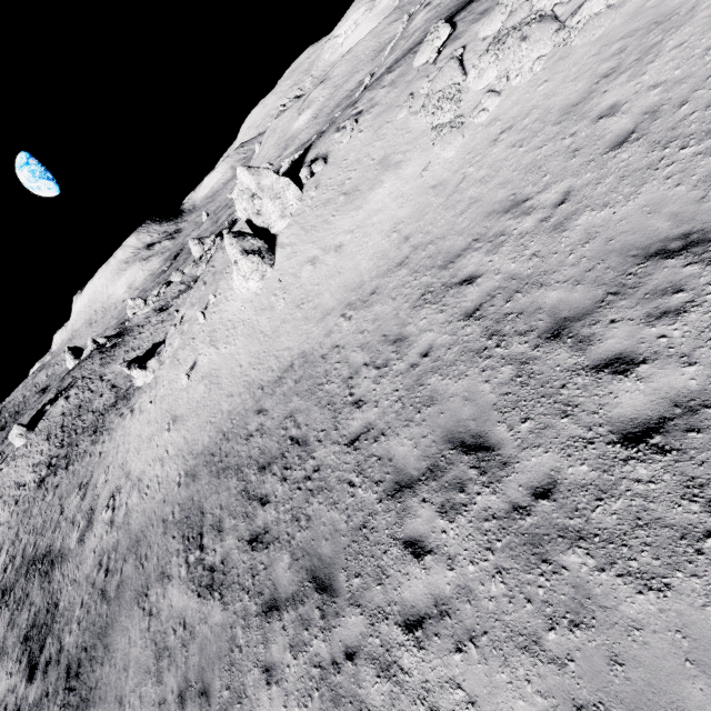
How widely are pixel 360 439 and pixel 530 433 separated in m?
4.26

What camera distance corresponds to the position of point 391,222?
13.0 meters

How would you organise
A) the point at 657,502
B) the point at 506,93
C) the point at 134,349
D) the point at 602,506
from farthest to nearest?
the point at 134,349 > the point at 506,93 > the point at 602,506 > the point at 657,502

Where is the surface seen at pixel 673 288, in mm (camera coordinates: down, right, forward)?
(-920, 4358, 4867)

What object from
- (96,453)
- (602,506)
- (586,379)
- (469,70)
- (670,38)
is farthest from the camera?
(96,453)

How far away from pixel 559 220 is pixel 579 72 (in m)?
4.51

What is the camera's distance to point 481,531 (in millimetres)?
5262

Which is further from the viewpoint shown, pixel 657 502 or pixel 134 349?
pixel 134 349

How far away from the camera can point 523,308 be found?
680 cm

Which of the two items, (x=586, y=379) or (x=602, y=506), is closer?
(x=602, y=506)

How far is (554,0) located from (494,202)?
7211mm

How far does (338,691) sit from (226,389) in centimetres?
1306

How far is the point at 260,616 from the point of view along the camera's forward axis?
26.2 feet

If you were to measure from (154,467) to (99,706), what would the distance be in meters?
8.96

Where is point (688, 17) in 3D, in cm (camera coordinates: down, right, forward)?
(-644, 633, 677)

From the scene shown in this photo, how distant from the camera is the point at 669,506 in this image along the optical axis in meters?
3.78

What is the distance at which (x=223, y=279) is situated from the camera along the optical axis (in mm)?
21422

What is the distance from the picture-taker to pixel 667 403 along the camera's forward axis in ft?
14.0

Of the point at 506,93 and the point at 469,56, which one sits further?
the point at 469,56

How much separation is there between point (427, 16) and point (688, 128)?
26.6 metres

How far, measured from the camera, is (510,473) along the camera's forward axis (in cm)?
536

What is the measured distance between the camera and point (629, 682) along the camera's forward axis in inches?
132

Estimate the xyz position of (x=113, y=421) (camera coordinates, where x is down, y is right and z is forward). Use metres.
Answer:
(5.95, -21.75, 32.00)
